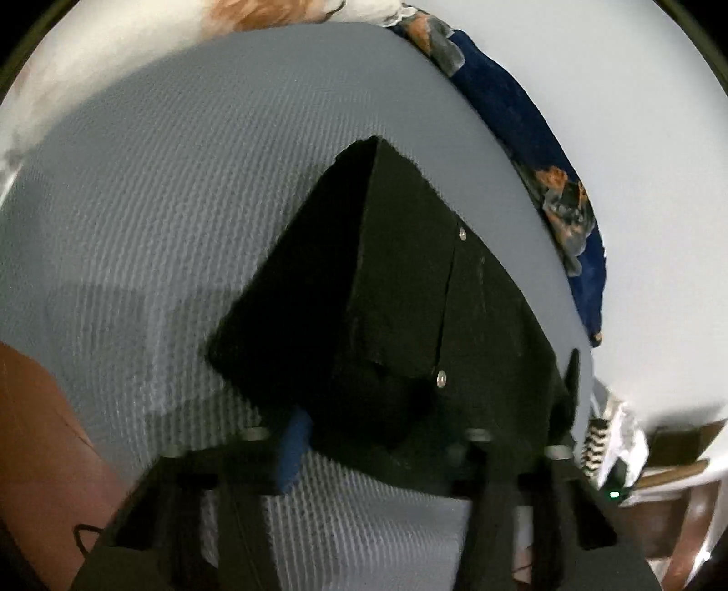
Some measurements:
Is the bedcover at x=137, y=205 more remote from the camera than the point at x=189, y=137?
Nope.

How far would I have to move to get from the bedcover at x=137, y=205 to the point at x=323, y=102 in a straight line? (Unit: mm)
~178 mm

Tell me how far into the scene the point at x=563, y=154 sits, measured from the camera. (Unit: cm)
It's about 40.5 cm away.

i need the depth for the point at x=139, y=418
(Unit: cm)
Close to 9.9 cm.

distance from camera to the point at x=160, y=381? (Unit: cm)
The depth is 11.1 cm.

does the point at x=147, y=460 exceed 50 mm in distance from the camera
Yep.

